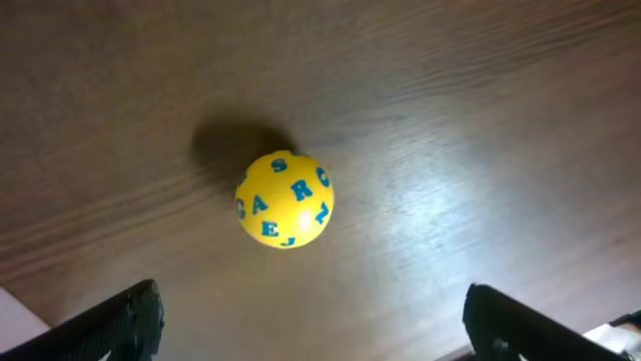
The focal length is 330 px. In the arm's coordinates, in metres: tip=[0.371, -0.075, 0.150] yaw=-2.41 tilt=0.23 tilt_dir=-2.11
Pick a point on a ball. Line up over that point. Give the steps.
Ball: at (283, 199)
Where the gripper would land: (278, 175)
Offset right in the picture ≈ 0.002 m
Offset up in the picture ≈ -0.013 m
Picture right, in the arm's axes = (cos(yaw), sin(yaw)) = (cos(-2.41), sin(-2.41)) = (-0.744, -0.668)
Picture up, in the arm's axes = (-sin(yaw), cos(yaw)) = (0.668, -0.744)
Move = offset right * picture right + offset up * picture up = 0.002 * (-0.744, -0.668) + (-0.013) * (0.668, -0.744) = (-0.010, 0.008) m
New position = tip + move = (0.371, -0.075) + (-0.010, 0.008) = (0.361, -0.067) m
Length of the move = sqrt((-0.010)^2 + 0.008^2) = 0.013 m
Lined up before moving (within 0.02 m)? 0.013 < 0.02, so yes
